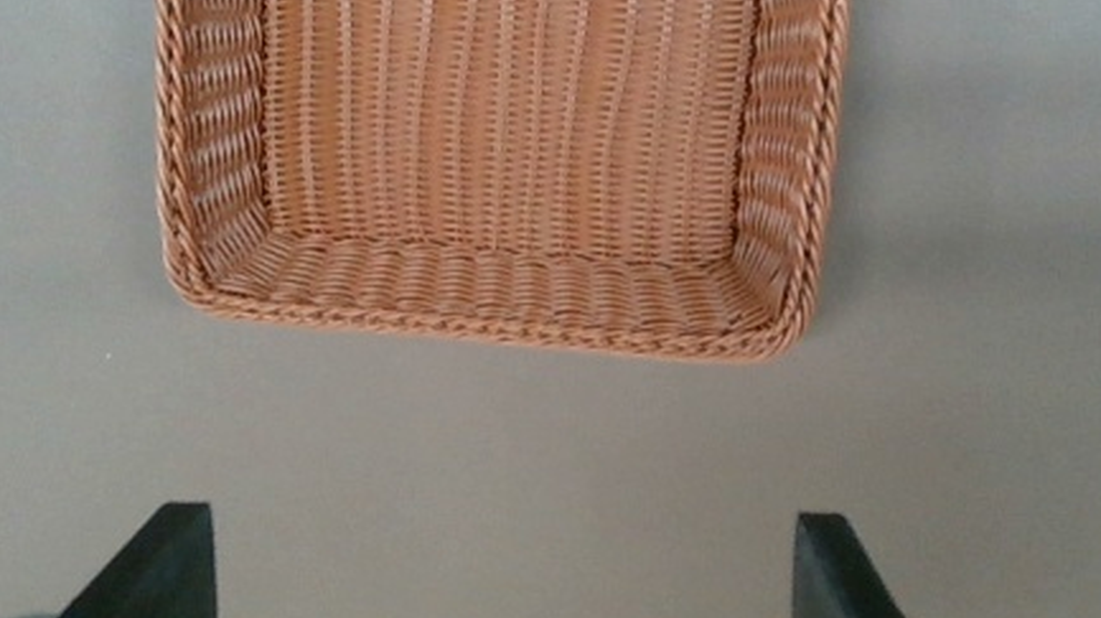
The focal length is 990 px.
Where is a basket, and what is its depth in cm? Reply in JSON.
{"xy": [484, 95], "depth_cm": 55.6}
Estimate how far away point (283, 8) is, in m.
0.55
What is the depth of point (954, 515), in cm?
59.3
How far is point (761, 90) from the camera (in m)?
0.54
